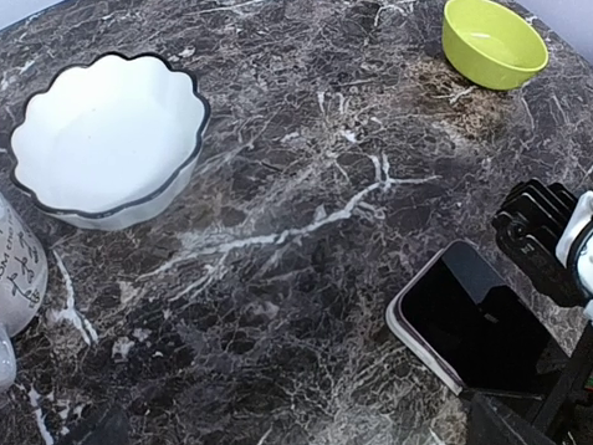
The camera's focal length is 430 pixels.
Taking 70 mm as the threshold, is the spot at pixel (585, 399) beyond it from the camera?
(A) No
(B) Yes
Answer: B
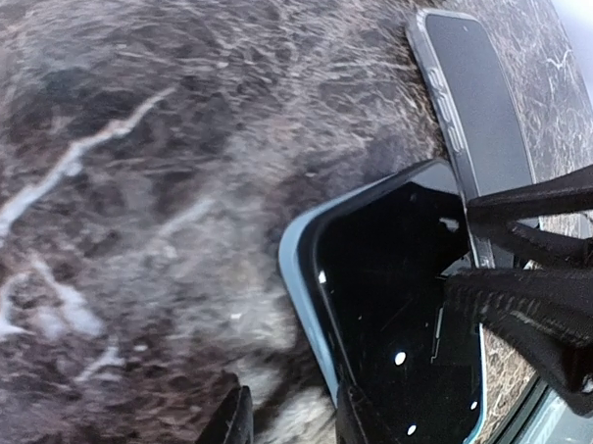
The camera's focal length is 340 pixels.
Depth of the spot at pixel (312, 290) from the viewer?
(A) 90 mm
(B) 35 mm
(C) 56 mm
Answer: A
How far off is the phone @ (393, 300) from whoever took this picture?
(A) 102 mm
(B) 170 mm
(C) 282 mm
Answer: A
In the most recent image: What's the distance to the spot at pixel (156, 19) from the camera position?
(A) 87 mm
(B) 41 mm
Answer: A
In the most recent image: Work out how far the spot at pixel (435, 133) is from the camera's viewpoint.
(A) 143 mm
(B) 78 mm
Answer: A
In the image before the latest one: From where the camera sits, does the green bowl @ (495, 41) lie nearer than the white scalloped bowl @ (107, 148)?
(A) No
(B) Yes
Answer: A
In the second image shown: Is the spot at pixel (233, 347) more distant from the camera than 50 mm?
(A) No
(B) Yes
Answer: B
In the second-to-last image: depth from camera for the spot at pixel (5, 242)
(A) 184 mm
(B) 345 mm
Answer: A
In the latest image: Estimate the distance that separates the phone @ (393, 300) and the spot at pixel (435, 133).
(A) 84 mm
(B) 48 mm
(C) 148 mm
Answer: A
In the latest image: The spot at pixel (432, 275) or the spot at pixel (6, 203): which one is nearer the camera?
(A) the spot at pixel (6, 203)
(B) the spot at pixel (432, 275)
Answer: A
